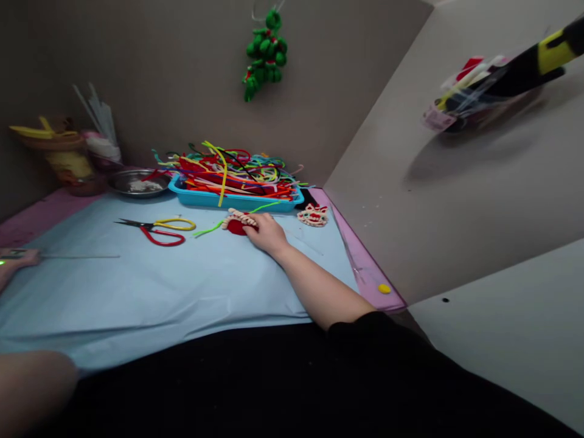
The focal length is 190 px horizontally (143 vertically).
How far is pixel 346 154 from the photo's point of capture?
670 millimetres

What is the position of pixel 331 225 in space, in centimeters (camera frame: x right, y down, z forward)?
(11.8, 2.8, 59.9)

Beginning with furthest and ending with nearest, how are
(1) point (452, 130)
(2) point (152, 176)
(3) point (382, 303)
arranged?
1. (2) point (152, 176)
2. (3) point (382, 303)
3. (1) point (452, 130)

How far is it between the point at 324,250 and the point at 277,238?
0.517 feet

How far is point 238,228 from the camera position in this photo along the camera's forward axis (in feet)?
1.455

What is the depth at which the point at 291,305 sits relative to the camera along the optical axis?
0.343m

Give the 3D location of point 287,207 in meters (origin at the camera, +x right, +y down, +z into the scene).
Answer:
(-0.016, -0.048, 0.588)

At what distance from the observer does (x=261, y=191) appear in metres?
0.543

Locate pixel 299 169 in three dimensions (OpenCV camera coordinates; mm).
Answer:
(23, -222, 650)

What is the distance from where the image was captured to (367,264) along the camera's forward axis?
50.3 cm

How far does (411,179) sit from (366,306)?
35.4 centimetres

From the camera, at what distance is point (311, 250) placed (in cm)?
47.8

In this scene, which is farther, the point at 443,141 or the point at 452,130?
the point at 443,141

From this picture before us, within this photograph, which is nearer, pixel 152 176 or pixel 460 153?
pixel 460 153

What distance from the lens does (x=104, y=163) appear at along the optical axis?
503mm

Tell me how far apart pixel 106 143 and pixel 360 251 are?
768 millimetres

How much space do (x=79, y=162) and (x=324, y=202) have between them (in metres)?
0.672

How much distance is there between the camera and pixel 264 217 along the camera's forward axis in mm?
416

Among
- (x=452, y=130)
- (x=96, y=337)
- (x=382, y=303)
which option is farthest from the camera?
(x=382, y=303)

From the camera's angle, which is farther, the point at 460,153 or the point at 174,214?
the point at 174,214

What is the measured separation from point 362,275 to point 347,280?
51 mm

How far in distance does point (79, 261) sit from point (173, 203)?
24.7cm

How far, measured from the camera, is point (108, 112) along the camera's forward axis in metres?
0.437
